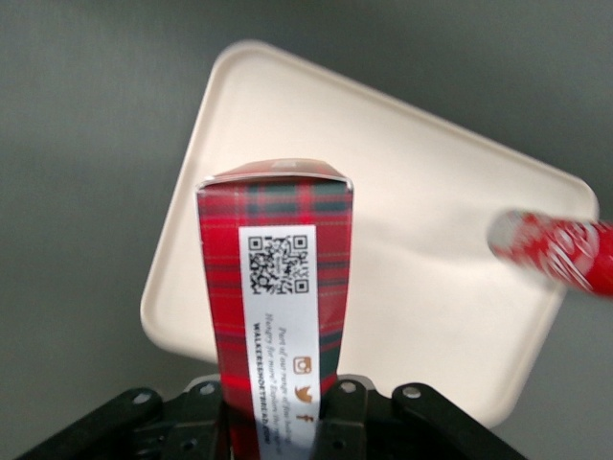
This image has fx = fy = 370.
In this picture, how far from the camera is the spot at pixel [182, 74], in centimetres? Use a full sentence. In this image, the depth of the spot at pixel [182, 74] is roughly 30.1 centimetres.
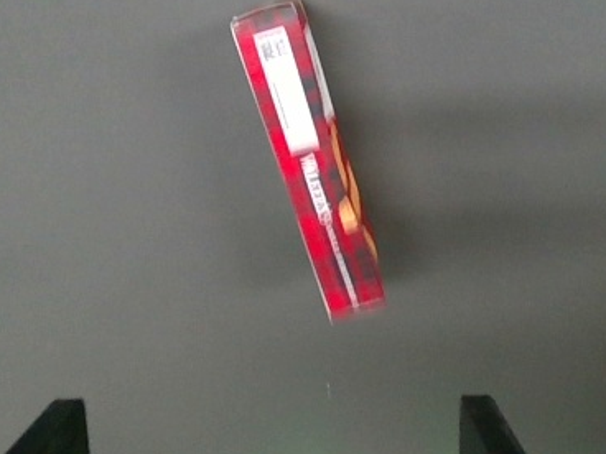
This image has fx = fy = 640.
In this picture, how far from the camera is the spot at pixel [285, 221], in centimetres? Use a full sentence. In this image, the depth of the spot at pixel [285, 221] is roughly 53.4 centimetres.
